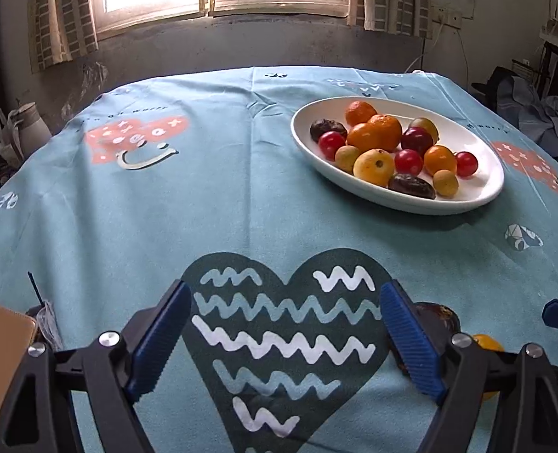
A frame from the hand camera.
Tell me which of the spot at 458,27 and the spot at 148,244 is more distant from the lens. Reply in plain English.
That would be the spot at 458,27.
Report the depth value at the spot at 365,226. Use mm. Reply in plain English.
Looks like 226mm.
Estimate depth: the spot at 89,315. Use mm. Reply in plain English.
It's roughly 155mm from the lens.
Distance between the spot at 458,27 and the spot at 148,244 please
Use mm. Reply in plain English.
It's about 1459mm.
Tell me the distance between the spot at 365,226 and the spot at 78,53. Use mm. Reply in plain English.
Around 1181mm.
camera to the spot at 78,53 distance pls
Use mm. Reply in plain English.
Somewhere near 725mm.
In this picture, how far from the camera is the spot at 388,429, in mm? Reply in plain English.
It's 112mm away.
